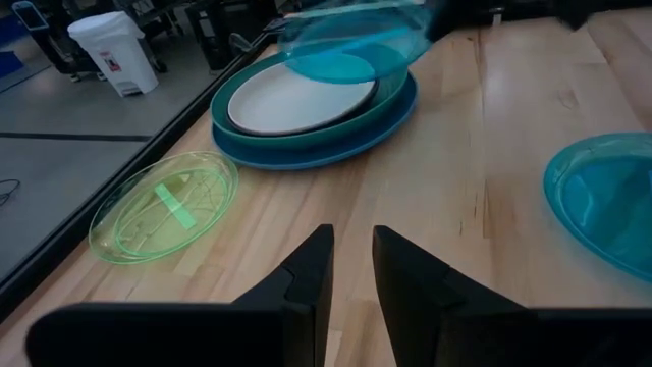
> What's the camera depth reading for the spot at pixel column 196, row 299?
The depth is 261 mm.
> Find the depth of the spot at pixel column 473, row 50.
Estimated at 477 mm.
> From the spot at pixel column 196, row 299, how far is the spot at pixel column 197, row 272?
Just about 26 mm.
